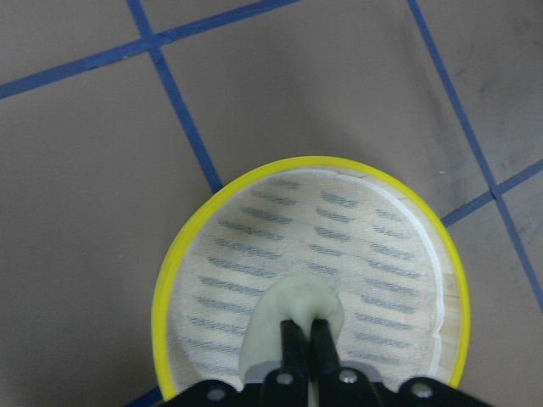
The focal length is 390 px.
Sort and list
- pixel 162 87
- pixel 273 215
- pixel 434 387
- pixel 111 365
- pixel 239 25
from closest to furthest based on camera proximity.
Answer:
pixel 434 387
pixel 273 215
pixel 111 365
pixel 162 87
pixel 239 25

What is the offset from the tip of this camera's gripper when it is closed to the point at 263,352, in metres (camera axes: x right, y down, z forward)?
(-0.017, 0.013, 0.027)

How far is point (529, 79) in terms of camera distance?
1.322 feet

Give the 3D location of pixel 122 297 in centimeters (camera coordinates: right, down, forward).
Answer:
(-10.9, 6.7, 28.0)

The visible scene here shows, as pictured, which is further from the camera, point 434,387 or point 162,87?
point 162,87

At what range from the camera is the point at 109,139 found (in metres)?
0.285

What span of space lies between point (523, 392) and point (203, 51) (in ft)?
1.393

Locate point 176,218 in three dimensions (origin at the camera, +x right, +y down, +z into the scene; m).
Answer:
(-0.074, 0.012, 0.294)

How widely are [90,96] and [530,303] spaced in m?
0.433

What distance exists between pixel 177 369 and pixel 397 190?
0.175m

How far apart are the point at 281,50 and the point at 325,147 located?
0.292 feet

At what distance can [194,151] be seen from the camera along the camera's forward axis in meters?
0.302

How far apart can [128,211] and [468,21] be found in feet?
1.200

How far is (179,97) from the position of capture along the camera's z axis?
30.2 cm

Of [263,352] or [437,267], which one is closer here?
[263,352]

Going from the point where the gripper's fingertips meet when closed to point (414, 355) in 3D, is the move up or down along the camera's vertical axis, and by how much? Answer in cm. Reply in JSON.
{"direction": "down", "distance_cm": 4.1}

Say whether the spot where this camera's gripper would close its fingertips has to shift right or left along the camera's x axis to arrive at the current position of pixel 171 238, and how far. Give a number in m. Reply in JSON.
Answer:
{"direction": "left", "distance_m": 0.089}

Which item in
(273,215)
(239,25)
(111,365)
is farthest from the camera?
(239,25)

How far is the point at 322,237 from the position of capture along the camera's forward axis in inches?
10.07

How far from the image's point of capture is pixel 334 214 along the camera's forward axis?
254mm

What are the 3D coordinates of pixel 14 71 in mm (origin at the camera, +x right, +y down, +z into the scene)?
(-181, -91, 271)

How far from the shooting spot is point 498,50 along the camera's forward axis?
0.395 metres

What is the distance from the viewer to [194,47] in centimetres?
30.8

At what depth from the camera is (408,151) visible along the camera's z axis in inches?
13.99

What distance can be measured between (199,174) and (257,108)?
72mm

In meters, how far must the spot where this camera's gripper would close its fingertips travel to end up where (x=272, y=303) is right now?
0.035

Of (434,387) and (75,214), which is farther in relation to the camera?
(75,214)
